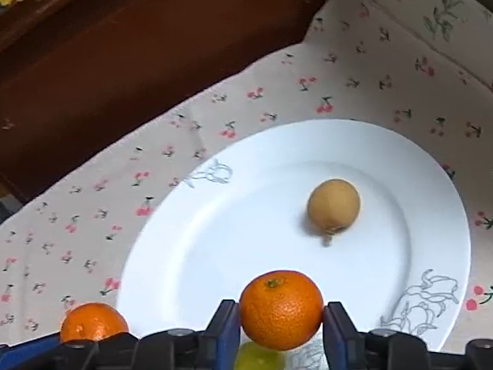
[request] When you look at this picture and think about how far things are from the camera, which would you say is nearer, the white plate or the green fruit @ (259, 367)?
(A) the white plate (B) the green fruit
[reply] B
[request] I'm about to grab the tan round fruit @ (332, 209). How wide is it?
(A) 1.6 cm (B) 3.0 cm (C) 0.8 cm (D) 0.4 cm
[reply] B
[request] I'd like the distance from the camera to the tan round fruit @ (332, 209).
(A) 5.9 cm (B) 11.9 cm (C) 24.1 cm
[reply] C
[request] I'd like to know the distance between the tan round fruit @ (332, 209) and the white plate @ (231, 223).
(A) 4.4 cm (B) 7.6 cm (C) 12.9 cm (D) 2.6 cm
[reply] B
